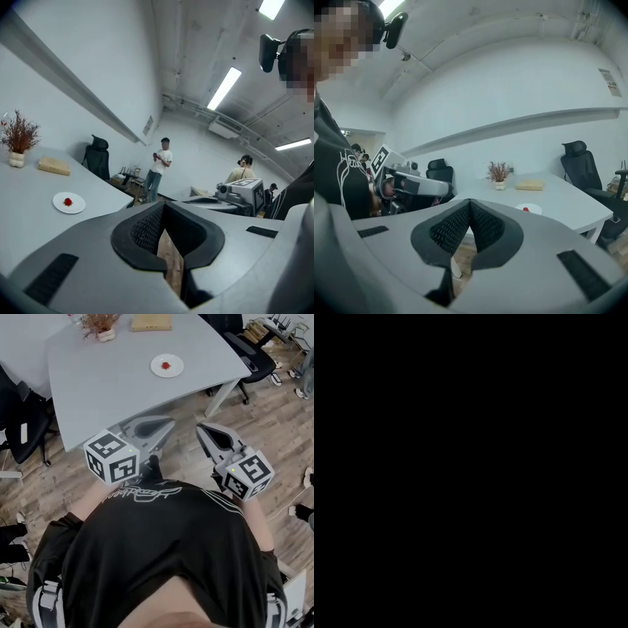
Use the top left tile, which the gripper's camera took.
> Check which of the point at (x=171, y=193) and the point at (x=144, y=123) is farther from the camera.
the point at (x=171, y=193)
> Nearer to camera: the point at (x=78, y=148), or the point at (x=143, y=96)?
the point at (x=78, y=148)
> please estimate depth for the point at (x=238, y=189)
I need it in metres.
0.15 m
> Find the distance between the point at (x=227, y=150) and the camera. I need it in metres.
2.86 m
> Taking 4 m as the threshold, is the point at (x=164, y=164) beyond it from the camera?
no
> Straight-line distance, the point at (x=144, y=123) to the point at (x=78, y=148)? I need it in metres.
1.67 m
